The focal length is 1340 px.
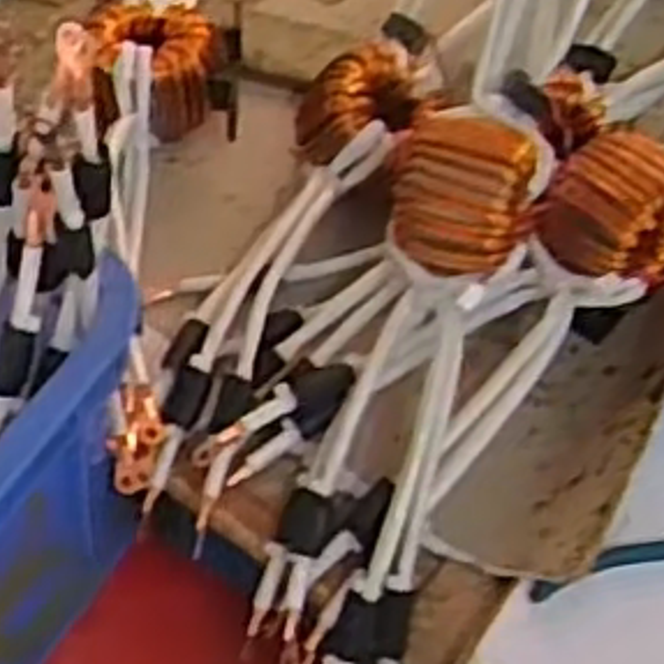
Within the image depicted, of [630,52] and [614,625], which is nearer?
[614,625]

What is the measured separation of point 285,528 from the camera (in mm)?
665

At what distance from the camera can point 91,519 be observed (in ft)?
2.164

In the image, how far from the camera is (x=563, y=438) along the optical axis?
27.70 inches

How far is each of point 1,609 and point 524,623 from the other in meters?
0.246

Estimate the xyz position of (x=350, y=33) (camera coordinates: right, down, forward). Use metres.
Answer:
(0.012, -0.197, 0.880)

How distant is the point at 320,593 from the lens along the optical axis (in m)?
0.664

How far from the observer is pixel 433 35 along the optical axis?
2.668 feet

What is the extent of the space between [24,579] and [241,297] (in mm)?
184

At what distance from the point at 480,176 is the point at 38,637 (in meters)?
0.321

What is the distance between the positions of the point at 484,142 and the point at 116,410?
0.223 m

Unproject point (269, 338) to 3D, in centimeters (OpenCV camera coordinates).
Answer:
(-3.4, 0.4, 71.7)

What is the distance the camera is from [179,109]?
0.804 meters

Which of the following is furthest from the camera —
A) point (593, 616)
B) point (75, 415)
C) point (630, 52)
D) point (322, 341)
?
point (630, 52)

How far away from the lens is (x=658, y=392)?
68.5cm

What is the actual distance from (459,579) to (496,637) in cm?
4.7

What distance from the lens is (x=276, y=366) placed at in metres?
0.707

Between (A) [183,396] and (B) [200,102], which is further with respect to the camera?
(B) [200,102]

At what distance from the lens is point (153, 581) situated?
697 millimetres

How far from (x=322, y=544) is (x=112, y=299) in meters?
0.175

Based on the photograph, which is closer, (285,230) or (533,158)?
(533,158)

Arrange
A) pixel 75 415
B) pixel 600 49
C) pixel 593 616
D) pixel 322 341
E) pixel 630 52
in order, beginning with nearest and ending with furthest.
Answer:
pixel 75 415 < pixel 593 616 < pixel 322 341 < pixel 600 49 < pixel 630 52

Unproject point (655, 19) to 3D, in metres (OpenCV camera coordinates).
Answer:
(0.228, -0.220, 0.950)
